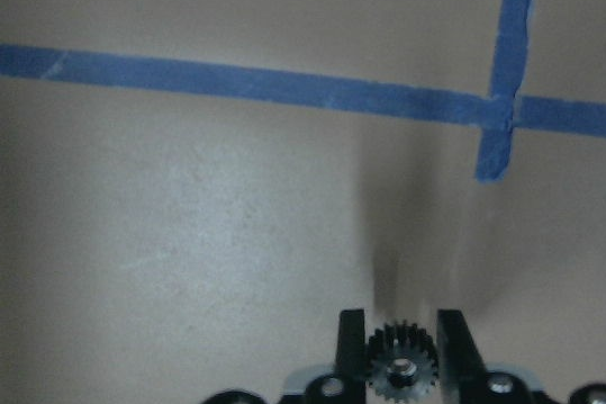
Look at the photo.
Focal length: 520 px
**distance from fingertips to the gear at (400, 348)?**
0.009 metres

